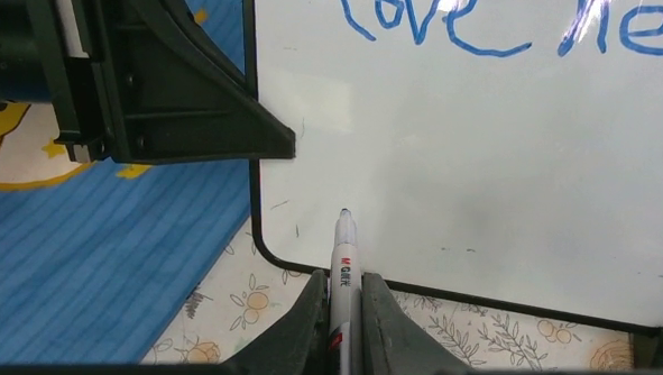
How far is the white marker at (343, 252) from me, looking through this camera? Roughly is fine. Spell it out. One hundred sixty-eight millimetres
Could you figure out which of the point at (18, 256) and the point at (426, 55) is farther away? The point at (18, 256)
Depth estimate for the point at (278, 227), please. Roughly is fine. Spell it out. Two hundred seventy-one millimetres
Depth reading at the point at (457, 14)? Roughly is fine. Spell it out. Two hundred five millimetres
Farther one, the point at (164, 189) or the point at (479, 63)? The point at (164, 189)
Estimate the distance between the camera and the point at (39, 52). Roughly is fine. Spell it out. Two hundred eleven millimetres
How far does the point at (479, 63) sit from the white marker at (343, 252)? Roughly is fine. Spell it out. One hundred four millimetres
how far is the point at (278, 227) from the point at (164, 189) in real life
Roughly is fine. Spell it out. One hundred one millimetres
